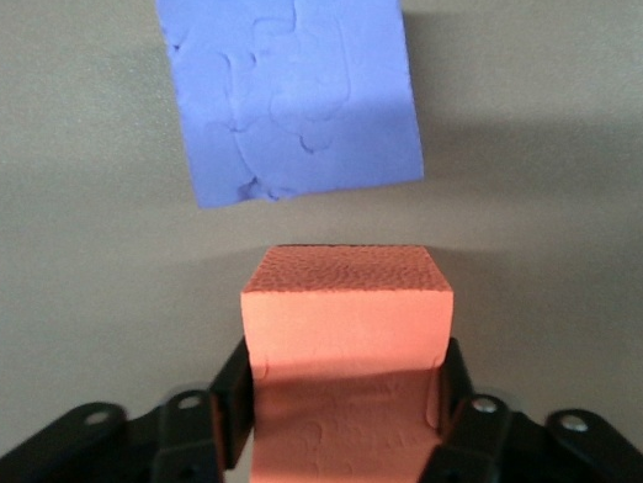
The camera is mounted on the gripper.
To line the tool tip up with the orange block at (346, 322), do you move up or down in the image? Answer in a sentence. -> It has to go up to point at the orange block.
